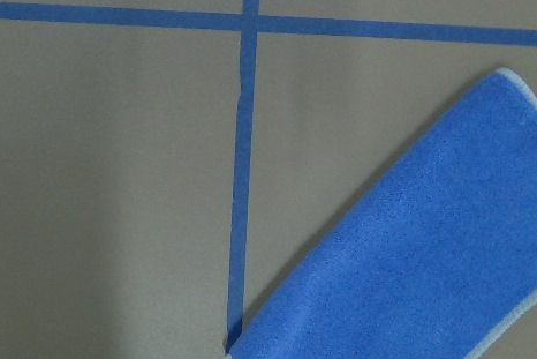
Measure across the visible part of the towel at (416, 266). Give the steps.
True size ≈ 12.8 cm
Edges: (356, 204), (491, 343)
Apparent size = √((491 − 356)² + (343 − 204)²) = 194 px
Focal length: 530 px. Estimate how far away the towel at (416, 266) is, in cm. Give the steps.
Depth = focal length × true size / apparent size = 530 × 12.8 / 194 = 35.0 cm
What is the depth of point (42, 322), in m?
0.333
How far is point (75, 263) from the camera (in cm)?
33.1
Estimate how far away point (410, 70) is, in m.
0.331
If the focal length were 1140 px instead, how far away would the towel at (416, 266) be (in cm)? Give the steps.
Depth = focal length × true size / apparent size = 1140 × 12.8 / 194 = 75.2 cm
